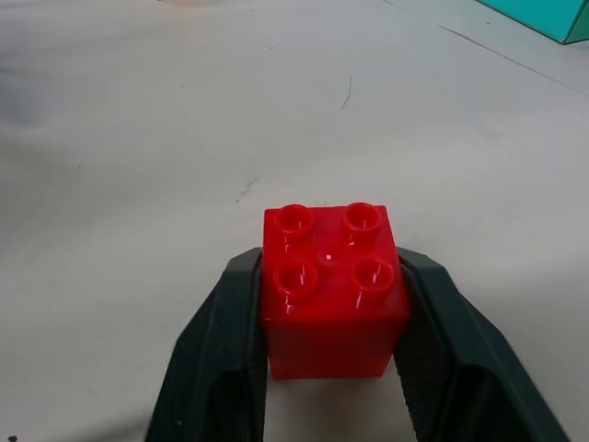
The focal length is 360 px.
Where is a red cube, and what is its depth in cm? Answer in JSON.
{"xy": [336, 313], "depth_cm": 6.9}
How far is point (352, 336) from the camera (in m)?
0.075
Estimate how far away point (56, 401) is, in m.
0.091
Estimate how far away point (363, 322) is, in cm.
7.0
